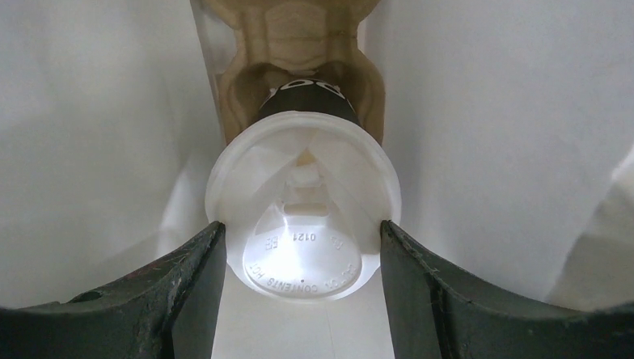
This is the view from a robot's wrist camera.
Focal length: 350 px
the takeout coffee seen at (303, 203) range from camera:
14.1 centimeters
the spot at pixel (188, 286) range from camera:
9.4 centimeters
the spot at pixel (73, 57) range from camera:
18.6 centimeters
